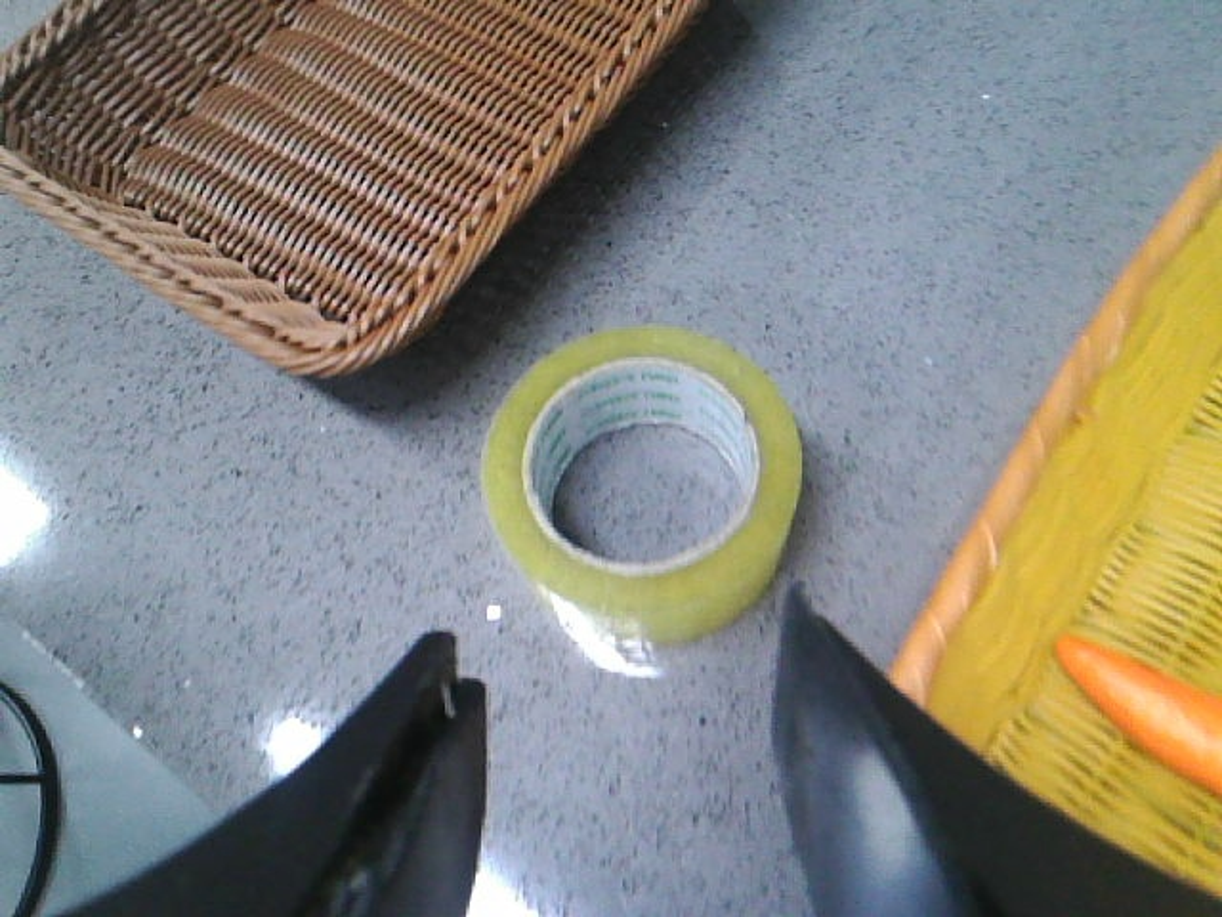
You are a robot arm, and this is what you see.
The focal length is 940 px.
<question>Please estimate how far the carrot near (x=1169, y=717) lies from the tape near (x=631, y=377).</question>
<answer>20.0 centimetres</answer>
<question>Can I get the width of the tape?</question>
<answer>10.8 centimetres</answer>
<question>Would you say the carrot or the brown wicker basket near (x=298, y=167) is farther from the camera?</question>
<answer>The brown wicker basket</answer>
